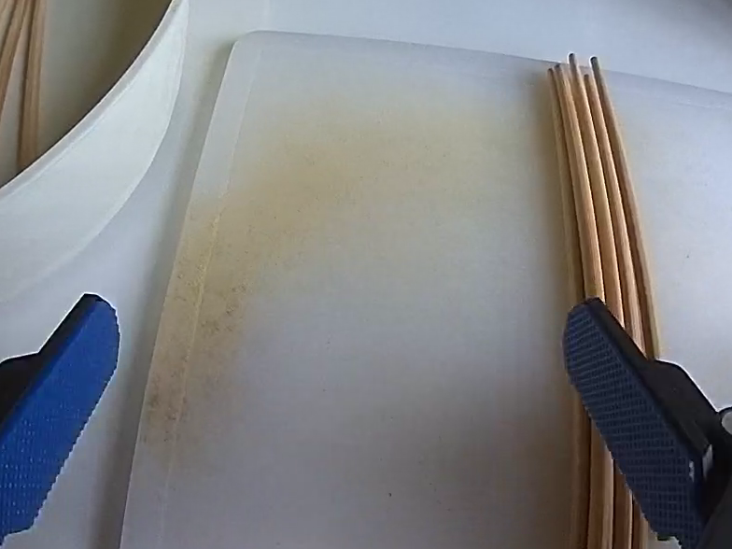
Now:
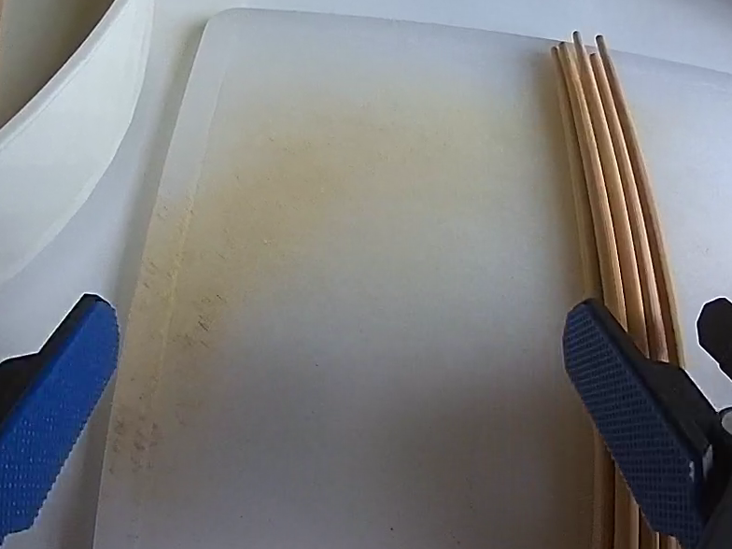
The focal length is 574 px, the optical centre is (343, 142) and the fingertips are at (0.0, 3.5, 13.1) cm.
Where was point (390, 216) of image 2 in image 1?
[397, 218]
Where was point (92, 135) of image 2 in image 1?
[135, 144]
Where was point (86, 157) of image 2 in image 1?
[129, 163]
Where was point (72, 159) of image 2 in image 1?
[117, 164]
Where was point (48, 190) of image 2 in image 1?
[96, 191]
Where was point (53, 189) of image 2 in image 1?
[101, 189]
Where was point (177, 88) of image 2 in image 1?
[207, 102]
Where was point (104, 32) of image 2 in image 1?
[147, 57]
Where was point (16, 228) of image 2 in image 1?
[67, 223]
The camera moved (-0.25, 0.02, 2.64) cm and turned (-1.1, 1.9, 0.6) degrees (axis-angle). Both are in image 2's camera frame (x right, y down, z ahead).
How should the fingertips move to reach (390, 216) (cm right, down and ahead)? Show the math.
Match in image 1: (397, 218)
Lens distortion: too large to triangulate
Estimated depth ≈ 20.1 cm
Right of the camera = (x − centre x) × depth ÷ focal length = (390 − 343) × 20.1 ÷ 574 = 1.6 cm
Down from the camera = (y − centre y) × depth ÷ focal length = (216 − 142) × 20.1 ÷ 574 = 2.6 cm
From the fingertips = (right, down, depth) − fingertips = (1.6, 2.6, 20.1) − (0.0, 3.5, 13.1) = (1.6, -0.9, 7.0) cm
Between the fingers? no
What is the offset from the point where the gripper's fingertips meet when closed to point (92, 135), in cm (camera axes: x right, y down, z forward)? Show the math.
Match in image 1: (135, 144)
Lens distortion: too large to triangulate
Estimated depth ≈ 17.4 cm
Right of the camera ≈ -8.1 cm
Down from the camera ≈ -0.2 cm
From the fingertips = (right, down, depth) − fingertips = (-8.1, -0.2, 17.4) − (0.0, 3.5, 13.1) = (-8.1, -3.7, 4.3) cm
Between the fingers? no
